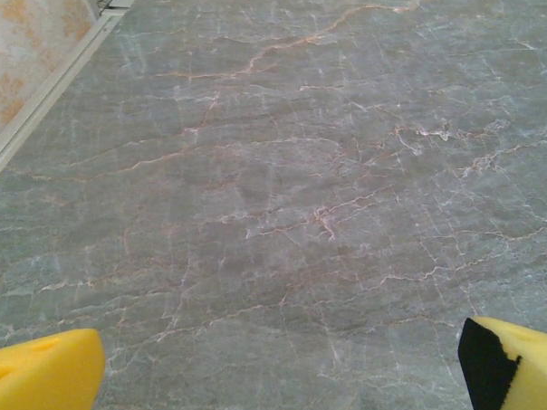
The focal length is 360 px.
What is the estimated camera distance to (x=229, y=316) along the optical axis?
18.1 cm

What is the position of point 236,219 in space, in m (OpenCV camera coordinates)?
(-0.022, 0.009, 0.214)

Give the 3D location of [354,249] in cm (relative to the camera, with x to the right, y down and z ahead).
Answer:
(4.5, 2.5, 19.9)

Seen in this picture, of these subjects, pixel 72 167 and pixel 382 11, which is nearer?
pixel 72 167

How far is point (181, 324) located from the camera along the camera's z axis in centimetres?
18.0

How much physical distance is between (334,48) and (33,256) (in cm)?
27.3

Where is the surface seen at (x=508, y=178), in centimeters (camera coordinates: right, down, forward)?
(14.7, -1.6, 22.1)

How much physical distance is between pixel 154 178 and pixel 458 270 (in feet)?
0.626

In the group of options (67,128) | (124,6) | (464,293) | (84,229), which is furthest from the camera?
(124,6)

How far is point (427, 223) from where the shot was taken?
0.206m

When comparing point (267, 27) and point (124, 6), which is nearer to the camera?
point (267, 27)

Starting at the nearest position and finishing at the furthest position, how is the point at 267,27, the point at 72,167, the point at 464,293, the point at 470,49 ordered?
1. the point at 464,293
2. the point at 72,167
3. the point at 470,49
4. the point at 267,27

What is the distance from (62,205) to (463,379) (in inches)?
9.60

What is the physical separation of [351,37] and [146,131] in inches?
7.72

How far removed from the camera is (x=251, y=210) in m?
0.217

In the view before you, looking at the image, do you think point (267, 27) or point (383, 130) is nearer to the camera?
point (383, 130)

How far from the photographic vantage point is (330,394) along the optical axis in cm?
15.9

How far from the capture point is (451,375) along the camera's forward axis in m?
0.161

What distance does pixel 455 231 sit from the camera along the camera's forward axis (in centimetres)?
20.2

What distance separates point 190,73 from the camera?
0.297 meters

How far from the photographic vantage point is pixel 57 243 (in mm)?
211

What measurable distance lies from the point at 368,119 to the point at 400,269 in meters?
0.117

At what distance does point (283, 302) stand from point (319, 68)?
0.650 feet
